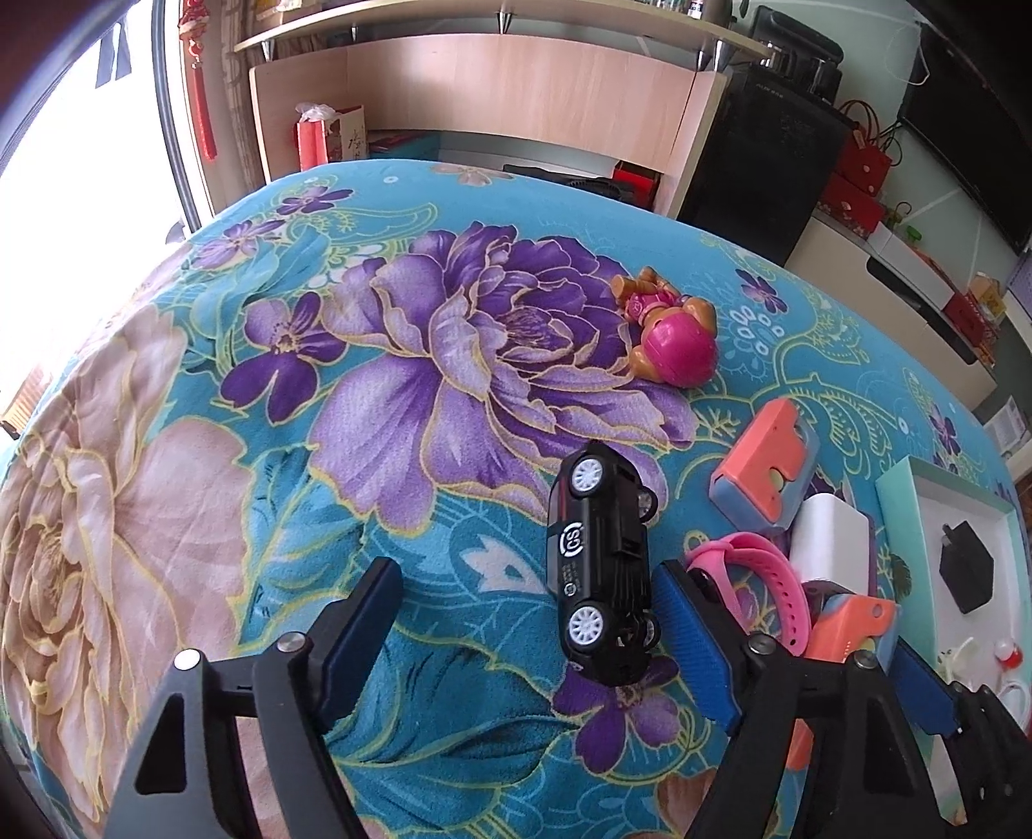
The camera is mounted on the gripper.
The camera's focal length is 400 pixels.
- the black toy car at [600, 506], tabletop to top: 3.2 cm
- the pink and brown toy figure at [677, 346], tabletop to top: 3.5 cm
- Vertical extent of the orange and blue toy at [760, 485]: 1.8 cm
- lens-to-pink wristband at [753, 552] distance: 13.0 cm
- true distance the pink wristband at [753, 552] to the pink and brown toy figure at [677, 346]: 9.2 cm
